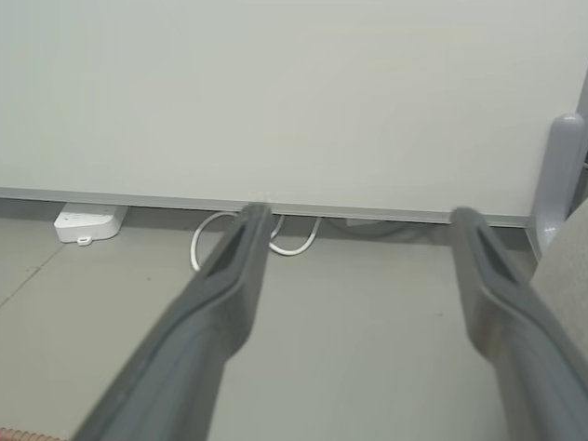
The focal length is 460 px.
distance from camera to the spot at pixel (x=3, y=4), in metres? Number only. 0.603
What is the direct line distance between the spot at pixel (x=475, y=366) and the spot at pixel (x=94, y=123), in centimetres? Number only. 61.0
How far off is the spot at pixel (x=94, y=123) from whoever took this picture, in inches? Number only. 27.0
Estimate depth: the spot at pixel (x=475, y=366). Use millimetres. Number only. 532
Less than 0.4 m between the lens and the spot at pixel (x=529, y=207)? No.
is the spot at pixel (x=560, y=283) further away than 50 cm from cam No.
